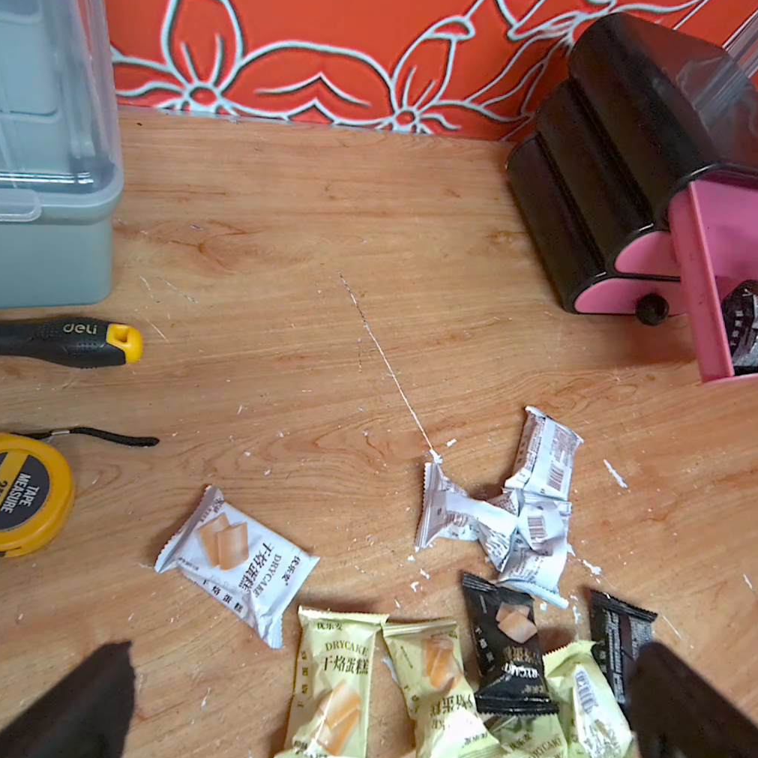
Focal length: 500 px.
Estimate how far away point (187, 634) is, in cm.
28.1
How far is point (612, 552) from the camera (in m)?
0.402
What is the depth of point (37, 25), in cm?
21.5
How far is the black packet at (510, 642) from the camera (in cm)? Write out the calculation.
Real size ≈ 3.9 cm
Edges: (475, 647), (538, 639)
Apparent size = sqrt((538 - 475)^2 + (647 - 639)^2) = 64 px
Depth = focal length * real size / apparent size = 500 * 3.9 / 64 = 30.5 cm
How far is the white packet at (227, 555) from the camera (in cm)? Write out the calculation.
Real size ≈ 7.6 cm
Edges: (182, 526), (292, 599)
Apparent size = sqrt((292 - 182)^2 + (599 - 526)^2) = 132 px
Depth = focal length * real size / apparent size = 500 * 7.6 / 132 = 28.8 cm
